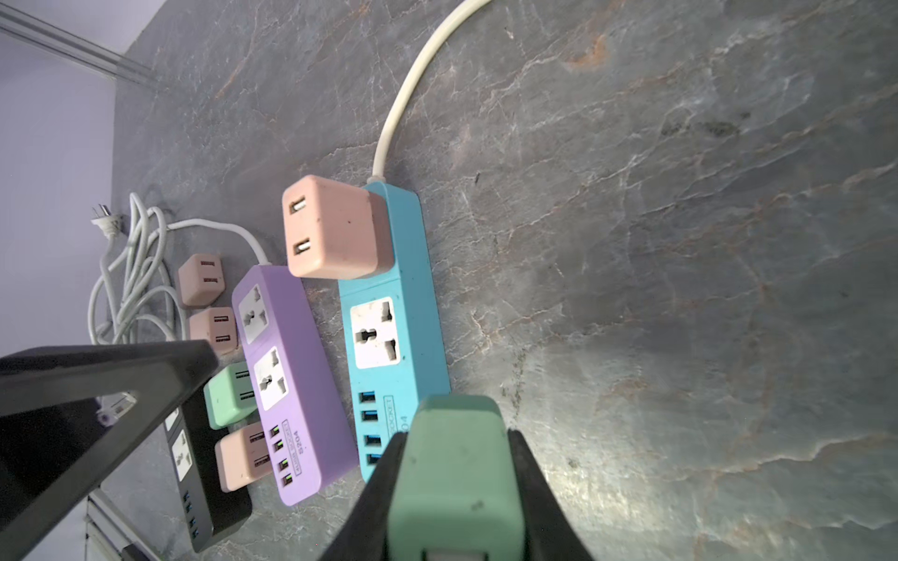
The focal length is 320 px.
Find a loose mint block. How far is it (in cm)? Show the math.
Location: (228, 392)
Opposite edges: (222, 369), (235, 423)
Apparent size = sqrt((235 - 222)^2 + (423 - 369)^2) = 56 px
Physical size ≈ 4.5 cm
Distance = focal length * physical size / apparent size = 320 * 4.5 / 56 = 25.7 cm
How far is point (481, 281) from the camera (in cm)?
17.7
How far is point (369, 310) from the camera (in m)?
0.179
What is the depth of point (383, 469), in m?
0.076
